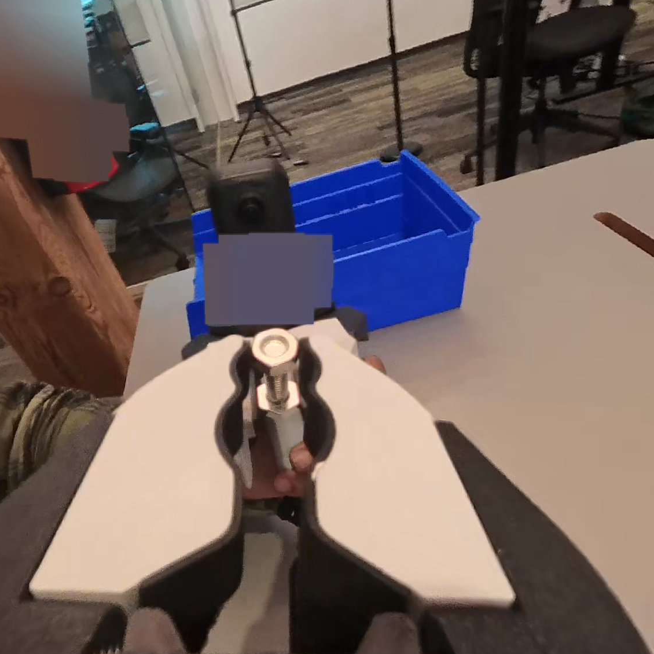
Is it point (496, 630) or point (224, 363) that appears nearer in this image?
point (496, 630)

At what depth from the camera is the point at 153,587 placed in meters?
0.058

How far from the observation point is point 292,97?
472.6cm

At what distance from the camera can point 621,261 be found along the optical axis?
533 mm

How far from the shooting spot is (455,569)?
6.5 cm

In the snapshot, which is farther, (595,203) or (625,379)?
(595,203)

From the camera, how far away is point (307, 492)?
7.6 centimetres

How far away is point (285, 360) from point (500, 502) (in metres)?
0.066

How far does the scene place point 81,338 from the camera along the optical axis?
75.6 centimetres

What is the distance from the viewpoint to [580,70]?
3.338m

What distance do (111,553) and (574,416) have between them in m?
0.396

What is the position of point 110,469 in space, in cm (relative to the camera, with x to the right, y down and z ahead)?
(-3.8, 2.5, 7.6)

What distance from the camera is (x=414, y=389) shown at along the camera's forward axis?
0.437 meters

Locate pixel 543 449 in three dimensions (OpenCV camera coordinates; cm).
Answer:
(16.1, 9.7, 36.7)

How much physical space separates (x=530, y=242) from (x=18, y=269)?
70.9cm

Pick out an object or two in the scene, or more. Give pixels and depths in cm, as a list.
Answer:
- blue bin (399,276): 46.8 cm
- nut (278,399): 13.7 cm
- grey table (561,419): 38.7 cm

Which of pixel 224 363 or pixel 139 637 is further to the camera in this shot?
pixel 224 363

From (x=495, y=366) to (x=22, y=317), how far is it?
0.706 meters
